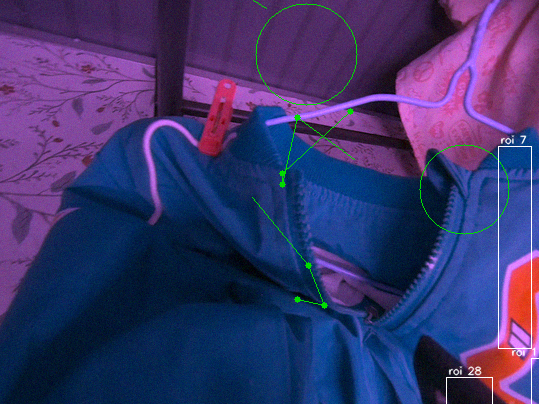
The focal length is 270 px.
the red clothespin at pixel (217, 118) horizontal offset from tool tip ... 42 mm left.
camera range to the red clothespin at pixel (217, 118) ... 177 mm.
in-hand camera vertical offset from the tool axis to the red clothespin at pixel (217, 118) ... 52 mm up.
